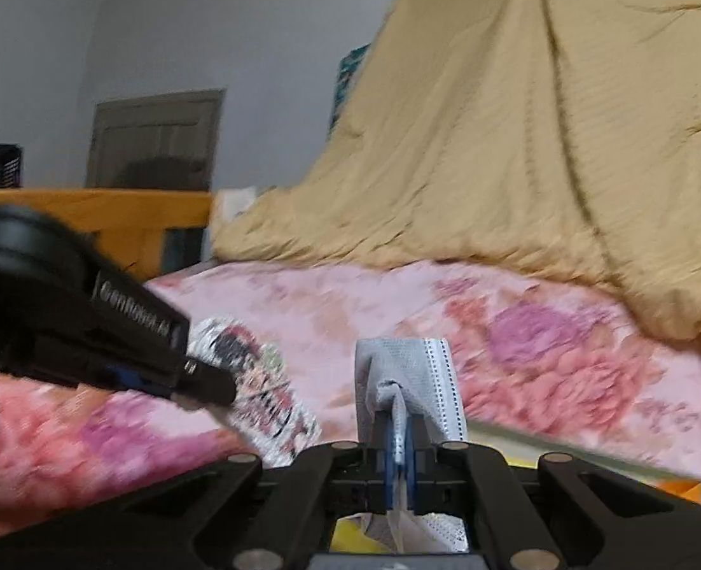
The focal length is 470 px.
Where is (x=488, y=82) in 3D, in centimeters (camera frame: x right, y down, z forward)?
(27.4, -42.2, 88.2)

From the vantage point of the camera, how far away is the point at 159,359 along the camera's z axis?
14.5 centimetres

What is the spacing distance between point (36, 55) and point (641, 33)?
2466 mm

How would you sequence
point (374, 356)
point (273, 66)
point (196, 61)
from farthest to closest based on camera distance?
point (196, 61) → point (273, 66) → point (374, 356)

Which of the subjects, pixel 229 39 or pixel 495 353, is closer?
pixel 495 353

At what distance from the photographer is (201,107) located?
1.596m

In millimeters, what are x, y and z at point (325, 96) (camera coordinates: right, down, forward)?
(-84, -569, 1349)

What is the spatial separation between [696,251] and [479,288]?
1.255 feet

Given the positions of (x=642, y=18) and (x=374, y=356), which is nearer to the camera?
(x=374, y=356)

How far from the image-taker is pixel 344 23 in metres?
1.297

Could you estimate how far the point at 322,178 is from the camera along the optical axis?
1.060 meters

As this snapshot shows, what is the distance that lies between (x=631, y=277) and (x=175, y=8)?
1.953 metres

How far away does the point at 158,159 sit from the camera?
1.725m

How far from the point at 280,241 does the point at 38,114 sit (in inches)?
77.90

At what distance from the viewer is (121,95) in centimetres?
184.8

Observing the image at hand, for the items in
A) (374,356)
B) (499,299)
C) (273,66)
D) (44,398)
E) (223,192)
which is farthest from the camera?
(273,66)

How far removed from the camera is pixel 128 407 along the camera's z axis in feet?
1.077

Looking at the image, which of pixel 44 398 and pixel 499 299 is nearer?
pixel 44 398

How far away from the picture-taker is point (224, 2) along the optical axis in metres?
1.524

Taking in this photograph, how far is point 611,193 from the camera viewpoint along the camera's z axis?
729mm

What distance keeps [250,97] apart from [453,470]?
1.591 meters

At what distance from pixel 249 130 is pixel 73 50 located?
1.384m

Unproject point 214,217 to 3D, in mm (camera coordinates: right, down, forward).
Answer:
(-226, -113, 758)
